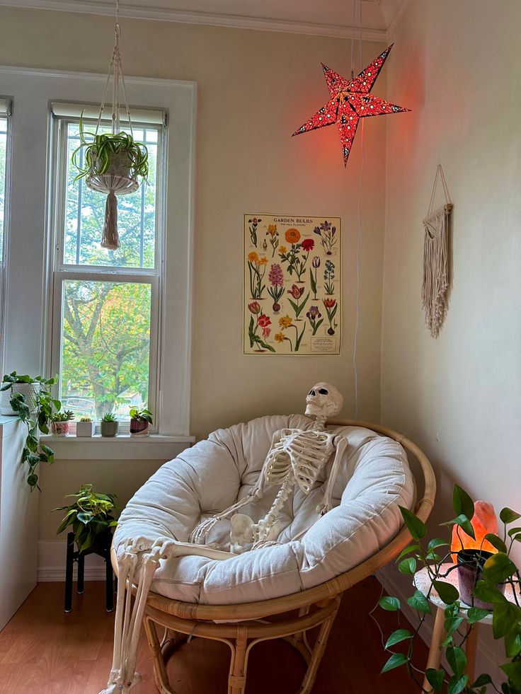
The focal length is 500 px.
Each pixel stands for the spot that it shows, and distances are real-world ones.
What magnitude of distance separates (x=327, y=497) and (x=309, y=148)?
184 centimetres

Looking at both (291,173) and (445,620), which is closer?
(445,620)

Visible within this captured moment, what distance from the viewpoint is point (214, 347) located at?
2.67 m

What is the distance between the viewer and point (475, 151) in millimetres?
1815

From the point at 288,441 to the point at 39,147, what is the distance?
1.97 m

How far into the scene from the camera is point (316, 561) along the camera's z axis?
1.51m

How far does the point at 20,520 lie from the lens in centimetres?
234

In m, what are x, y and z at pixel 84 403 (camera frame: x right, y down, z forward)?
(-0.95, 0.30, 2.67)

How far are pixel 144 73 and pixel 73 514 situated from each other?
89.7 inches

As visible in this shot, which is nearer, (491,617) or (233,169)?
(491,617)

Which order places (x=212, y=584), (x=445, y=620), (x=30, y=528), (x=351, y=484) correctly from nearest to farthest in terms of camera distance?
(x=445, y=620) < (x=212, y=584) < (x=351, y=484) < (x=30, y=528)

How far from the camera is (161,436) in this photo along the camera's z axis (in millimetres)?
2613

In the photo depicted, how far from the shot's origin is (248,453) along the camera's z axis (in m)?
2.39

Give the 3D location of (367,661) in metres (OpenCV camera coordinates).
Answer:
(0.42, 1.23, 1.94)

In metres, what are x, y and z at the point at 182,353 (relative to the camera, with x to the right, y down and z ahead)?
(-0.42, 0.03, 2.64)

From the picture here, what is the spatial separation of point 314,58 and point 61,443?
97.9 inches

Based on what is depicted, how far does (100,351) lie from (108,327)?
134 mm

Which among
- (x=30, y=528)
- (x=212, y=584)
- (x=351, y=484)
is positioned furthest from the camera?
(x=30, y=528)

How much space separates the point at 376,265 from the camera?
2.78 metres

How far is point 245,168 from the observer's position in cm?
270

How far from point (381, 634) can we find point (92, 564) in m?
1.48

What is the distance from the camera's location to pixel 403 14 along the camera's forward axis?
2551 millimetres

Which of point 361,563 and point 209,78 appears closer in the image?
point 361,563
